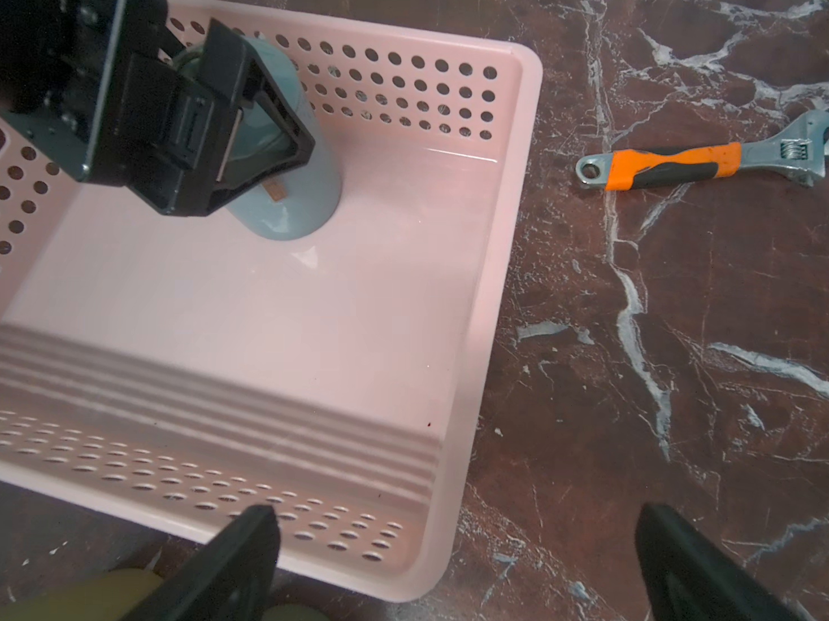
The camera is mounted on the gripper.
(1) my fingertips and the basket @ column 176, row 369, less than 10 cm apart?
Solution: no
(2) From where the fingers are now, what move reaches the orange-and-black handle? Give all three directions.
Solution: It needs 12.0 cm right, 4.9 cm up and 21.9 cm forward.
(3) gripper to the wrench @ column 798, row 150 move?? left right up down fwd back
Solution: Estimate: 24.4 cm right, 5.9 cm up and 23.1 cm forward.
